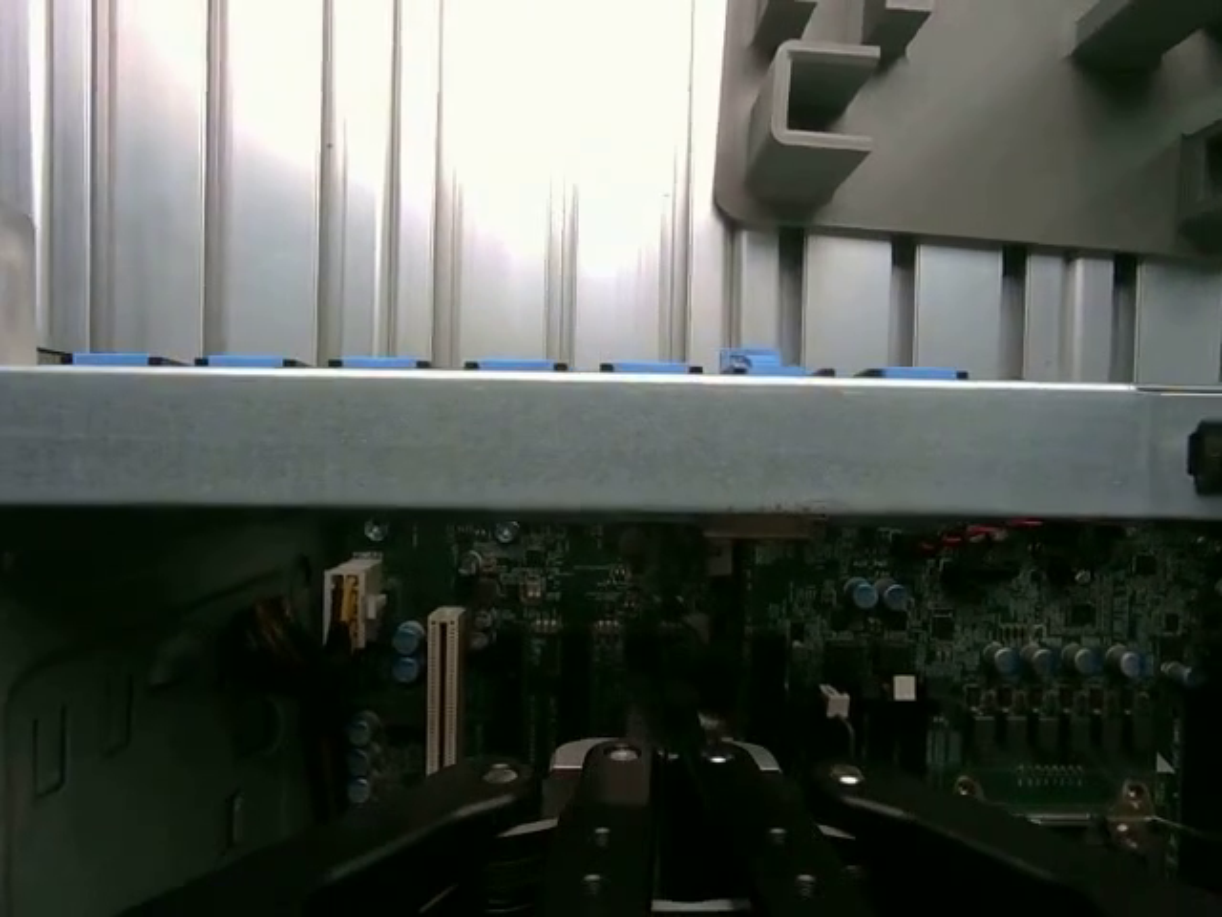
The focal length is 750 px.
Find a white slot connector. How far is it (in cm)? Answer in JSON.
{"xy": [354, 597], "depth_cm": 21.7}
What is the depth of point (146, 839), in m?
0.150
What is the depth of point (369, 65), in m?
0.255
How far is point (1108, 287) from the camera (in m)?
0.261
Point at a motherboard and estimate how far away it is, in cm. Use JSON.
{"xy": [1012, 660], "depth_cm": 23.6}
